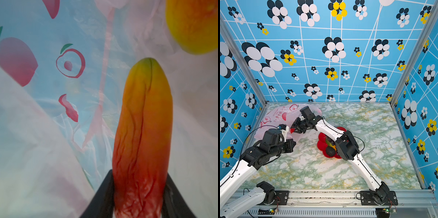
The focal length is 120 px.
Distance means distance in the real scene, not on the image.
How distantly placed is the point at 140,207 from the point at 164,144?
38 mm

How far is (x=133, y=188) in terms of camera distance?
7.3 cm

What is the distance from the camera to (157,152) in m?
0.07

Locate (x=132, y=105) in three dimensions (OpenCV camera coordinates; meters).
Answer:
(0.016, -0.002, 0.078)

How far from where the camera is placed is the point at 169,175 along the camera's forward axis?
0.07 meters

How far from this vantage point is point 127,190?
0.07 m

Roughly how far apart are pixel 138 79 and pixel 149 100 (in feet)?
0.05

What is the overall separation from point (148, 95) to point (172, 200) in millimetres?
56

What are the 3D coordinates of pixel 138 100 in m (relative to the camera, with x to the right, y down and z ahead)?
(0.020, -0.005, 0.077)

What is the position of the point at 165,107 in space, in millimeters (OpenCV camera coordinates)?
(36, -1, 72)

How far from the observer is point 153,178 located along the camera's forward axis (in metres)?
0.07

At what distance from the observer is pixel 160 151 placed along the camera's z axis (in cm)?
6.9

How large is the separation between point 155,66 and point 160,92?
0.056 ft

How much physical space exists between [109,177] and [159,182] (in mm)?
31

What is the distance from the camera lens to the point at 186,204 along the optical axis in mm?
55

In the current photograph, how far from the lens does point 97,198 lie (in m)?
0.07

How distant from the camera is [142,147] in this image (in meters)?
0.07

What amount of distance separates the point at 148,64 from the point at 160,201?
81 millimetres
